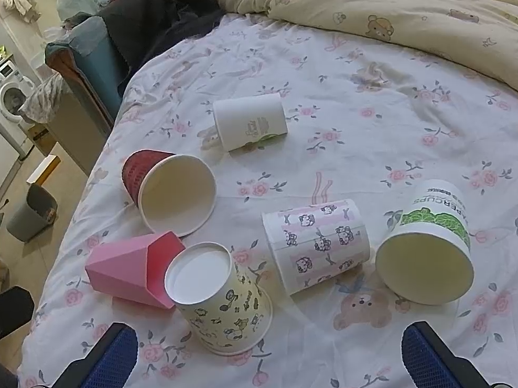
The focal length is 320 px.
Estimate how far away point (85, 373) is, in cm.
7.6
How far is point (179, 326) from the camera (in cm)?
27.3
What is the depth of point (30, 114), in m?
0.737
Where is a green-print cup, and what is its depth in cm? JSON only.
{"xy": [423, 259], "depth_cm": 20.1}
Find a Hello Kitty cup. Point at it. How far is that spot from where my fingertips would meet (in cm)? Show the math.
Where the fingertips would meet: at (272, 322), depth ~ 12.9 cm
Hello Kitty cup: at (315, 243), depth ~ 22.9 cm
Ahead = object depth - fingertip depth = 22.9 - 12.9 = 10.0 cm
Right of the fingertips ~ 3.2 cm
Down from the fingertips ~ -3.0 cm
Total distance = sqrt(ahead**2 + right**2 + down**2) = sqrt(10.0**2 + 3.2**2 + (-3.0)**2) = 10.9 cm
